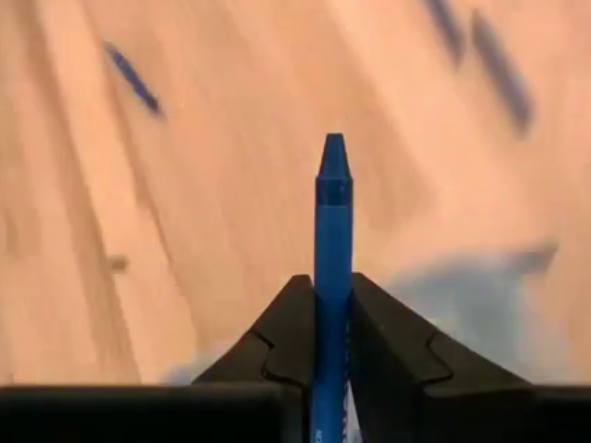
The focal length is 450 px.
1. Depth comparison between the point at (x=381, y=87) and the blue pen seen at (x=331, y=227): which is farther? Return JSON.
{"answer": "point at (x=381, y=87)"}
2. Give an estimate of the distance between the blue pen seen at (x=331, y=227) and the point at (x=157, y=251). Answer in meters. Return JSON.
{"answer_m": 0.262}
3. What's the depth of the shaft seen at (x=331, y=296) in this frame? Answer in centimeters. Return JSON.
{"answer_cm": 9.0}
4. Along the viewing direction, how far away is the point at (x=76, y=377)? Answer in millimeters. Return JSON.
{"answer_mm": 311}
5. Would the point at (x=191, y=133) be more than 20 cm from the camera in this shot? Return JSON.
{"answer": true}
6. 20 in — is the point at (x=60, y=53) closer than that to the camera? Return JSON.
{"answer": true}
